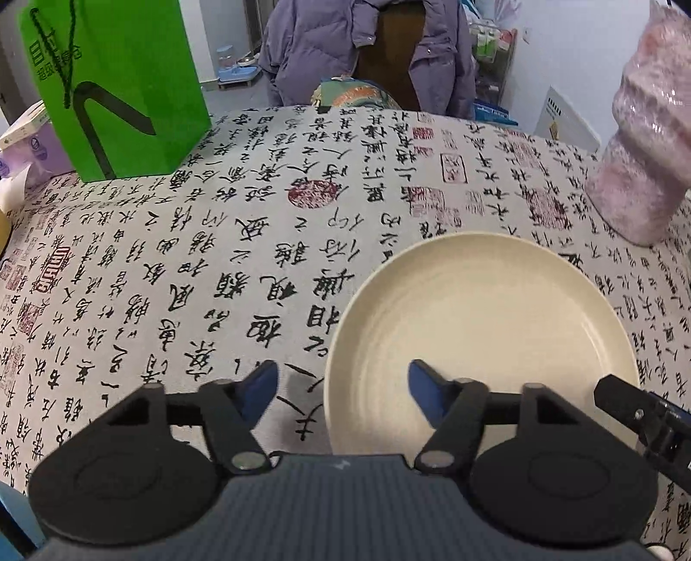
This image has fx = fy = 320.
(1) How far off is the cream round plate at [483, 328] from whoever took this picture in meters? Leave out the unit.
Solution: 0.183
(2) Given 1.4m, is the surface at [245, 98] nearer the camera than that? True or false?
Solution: false
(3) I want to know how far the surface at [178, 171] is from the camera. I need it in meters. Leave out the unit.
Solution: 0.294
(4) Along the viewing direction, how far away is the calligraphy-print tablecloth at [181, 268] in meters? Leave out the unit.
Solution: 0.228
